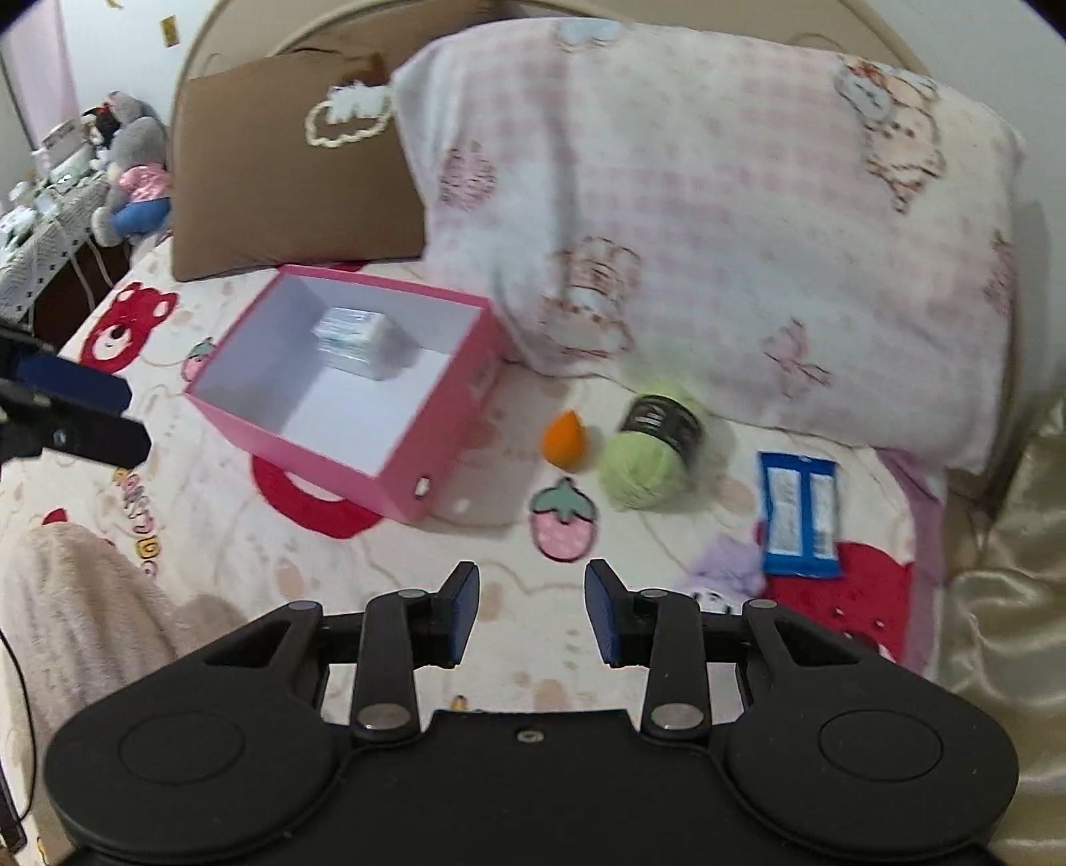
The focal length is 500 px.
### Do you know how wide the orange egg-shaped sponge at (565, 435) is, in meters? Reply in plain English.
Side to side, the width of the orange egg-shaped sponge at (565, 435) is about 0.040 m.

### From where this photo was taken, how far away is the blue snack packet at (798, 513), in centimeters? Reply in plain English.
The depth of the blue snack packet at (798, 513) is 36.6 cm.

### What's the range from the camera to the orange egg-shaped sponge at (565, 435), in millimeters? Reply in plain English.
Measured from the camera, the orange egg-shaped sponge at (565, 435) is 410 mm away.

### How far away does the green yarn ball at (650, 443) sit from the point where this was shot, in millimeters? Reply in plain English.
The green yarn ball at (650, 443) lies at roughly 361 mm from the camera.

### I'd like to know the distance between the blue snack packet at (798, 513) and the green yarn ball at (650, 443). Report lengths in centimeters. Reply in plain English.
The real-world distance between the blue snack packet at (798, 513) and the green yarn ball at (650, 443) is approximately 14.3 cm.

